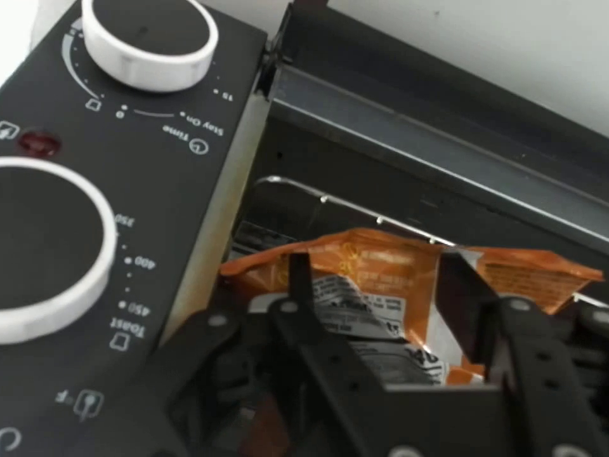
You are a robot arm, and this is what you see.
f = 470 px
| Distance (pixel (94, 287), pixel (491, 230)) (centimetres) | 20 |
| viewer distance to pixel (372, 179) (centimetres) | 23 |
| pixel (94, 287) z distance from camera (centimetres) | 10 |
| pixel (549, 410)/pixel (216, 148) closer to camera | pixel (549, 410) |
| nearest pick (pixel (491, 230), pixel (124, 425)) | pixel (124, 425) |
